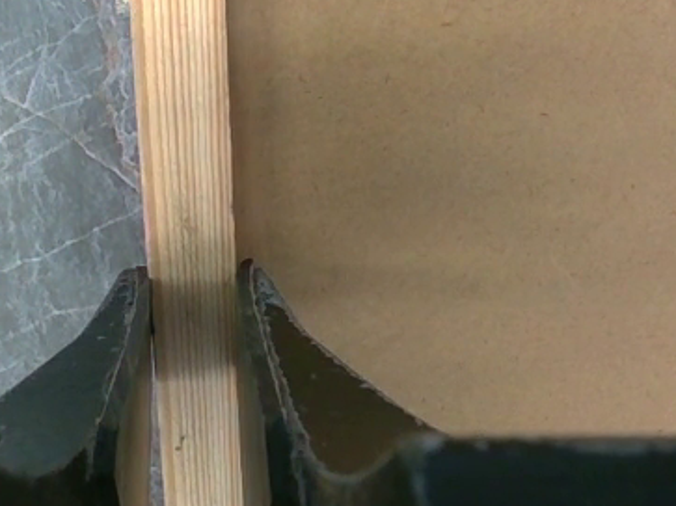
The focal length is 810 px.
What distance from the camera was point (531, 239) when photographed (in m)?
0.168

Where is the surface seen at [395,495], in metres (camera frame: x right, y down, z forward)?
(0.003, 0.011, 0.039)

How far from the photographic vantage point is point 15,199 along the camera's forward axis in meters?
0.145

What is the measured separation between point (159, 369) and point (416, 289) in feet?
0.175

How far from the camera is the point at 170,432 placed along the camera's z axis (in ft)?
0.505

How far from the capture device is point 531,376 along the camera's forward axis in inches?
7.07

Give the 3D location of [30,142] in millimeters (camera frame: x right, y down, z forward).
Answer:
(-57, -20, 142)

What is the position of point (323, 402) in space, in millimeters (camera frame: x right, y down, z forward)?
(-2, 15, 86)

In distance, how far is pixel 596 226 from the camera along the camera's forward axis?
6.71 inches

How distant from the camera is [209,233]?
0.140m

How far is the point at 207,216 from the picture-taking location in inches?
5.45

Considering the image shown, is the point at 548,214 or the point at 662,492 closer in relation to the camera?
the point at 662,492

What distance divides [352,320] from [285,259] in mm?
19

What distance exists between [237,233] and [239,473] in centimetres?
4.8

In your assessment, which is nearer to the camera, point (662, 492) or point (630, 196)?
point (662, 492)

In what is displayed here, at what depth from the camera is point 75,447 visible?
2.71 inches

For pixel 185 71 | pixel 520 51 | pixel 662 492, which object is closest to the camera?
pixel 662 492

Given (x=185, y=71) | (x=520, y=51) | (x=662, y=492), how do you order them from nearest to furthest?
1. (x=662, y=492)
2. (x=185, y=71)
3. (x=520, y=51)

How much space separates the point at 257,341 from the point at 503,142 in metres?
0.075

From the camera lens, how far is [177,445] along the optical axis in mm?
155

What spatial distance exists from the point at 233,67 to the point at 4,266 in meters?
0.059

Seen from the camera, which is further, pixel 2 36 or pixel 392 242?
pixel 392 242

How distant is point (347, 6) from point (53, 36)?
0.173ft
